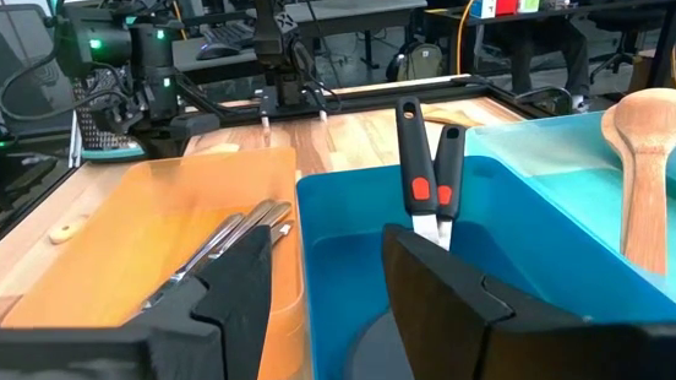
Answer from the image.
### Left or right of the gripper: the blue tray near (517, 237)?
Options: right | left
right

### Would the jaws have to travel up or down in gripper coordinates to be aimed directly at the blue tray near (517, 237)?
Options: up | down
down

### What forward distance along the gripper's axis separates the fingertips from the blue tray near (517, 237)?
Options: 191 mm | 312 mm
191 mm

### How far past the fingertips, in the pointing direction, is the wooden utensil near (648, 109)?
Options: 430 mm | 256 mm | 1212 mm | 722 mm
256 mm

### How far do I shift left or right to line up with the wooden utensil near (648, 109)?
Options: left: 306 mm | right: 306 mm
right: 306 mm

